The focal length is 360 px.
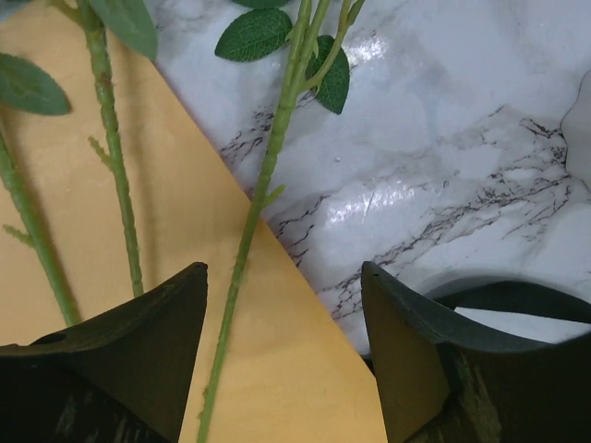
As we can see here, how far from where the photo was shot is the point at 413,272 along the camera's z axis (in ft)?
0.656

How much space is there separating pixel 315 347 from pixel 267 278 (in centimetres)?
4.7

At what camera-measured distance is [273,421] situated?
0.216 meters

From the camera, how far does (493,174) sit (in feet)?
0.618

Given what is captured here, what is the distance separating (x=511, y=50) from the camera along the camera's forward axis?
6.65 inches

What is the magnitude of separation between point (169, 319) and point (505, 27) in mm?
188

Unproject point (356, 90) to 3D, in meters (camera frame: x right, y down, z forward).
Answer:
(0.027, -0.060, 0.164)

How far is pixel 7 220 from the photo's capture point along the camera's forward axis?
0.513 ft

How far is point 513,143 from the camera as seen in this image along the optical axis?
0.184 m

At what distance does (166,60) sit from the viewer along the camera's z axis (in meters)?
0.148

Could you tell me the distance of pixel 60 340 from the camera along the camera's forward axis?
74 millimetres

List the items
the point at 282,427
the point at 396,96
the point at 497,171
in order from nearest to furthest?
the point at 396,96 → the point at 497,171 → the point at 282,427

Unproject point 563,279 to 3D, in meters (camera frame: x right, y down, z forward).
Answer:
(0.162, 0.034, 0.219)

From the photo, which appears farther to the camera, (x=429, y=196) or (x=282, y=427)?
(x=282, y=427)

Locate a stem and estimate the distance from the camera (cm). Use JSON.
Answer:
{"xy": [266, 175], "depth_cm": 16.8}

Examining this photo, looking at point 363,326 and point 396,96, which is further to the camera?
point 363,326

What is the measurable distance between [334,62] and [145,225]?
11.2cm

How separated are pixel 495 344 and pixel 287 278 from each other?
0.409 feet
